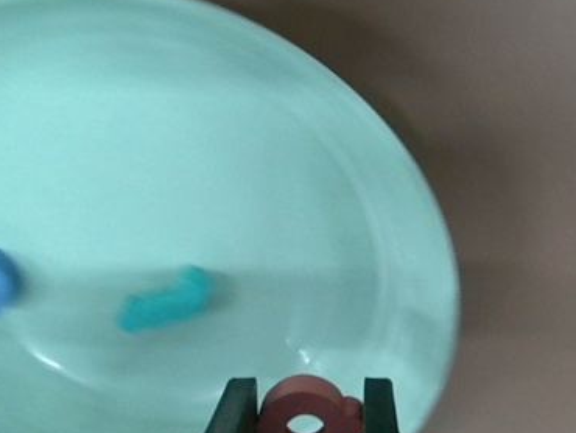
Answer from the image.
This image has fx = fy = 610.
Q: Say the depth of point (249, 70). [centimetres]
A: about 16.7 cm
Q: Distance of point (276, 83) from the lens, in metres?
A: about 0.167 m
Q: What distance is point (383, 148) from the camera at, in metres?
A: about 0.161 m
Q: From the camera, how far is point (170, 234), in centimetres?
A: about 19.9 cm
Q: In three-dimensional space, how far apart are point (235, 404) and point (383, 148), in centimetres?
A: about 7.5 cm
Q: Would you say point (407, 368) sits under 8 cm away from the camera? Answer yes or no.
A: no
